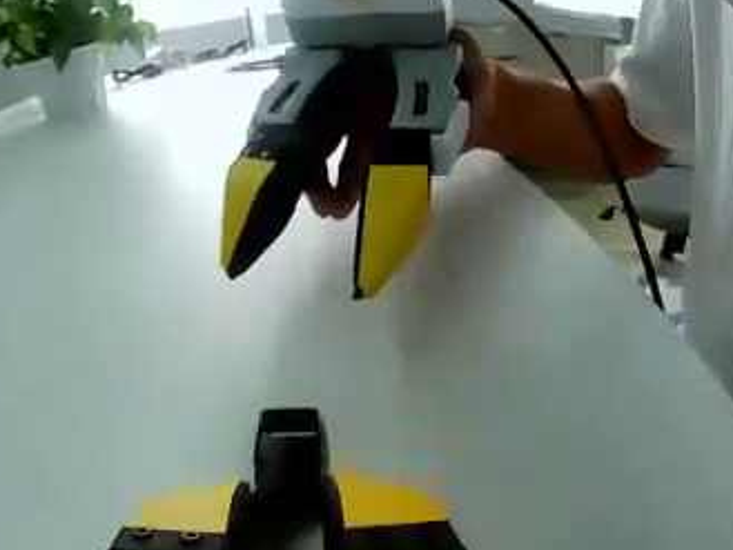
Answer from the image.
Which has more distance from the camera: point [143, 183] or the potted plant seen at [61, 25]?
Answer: It's the potted plant seen at [61, 25].
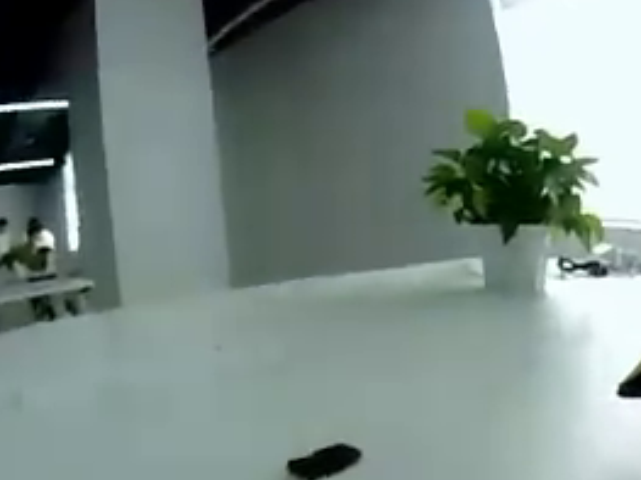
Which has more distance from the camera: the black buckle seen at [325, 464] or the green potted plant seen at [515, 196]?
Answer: It's the green potted plant.
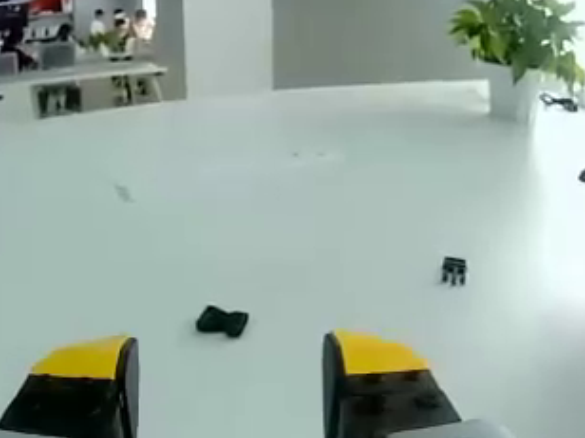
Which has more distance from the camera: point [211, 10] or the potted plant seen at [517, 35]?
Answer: It's point [211, 10].
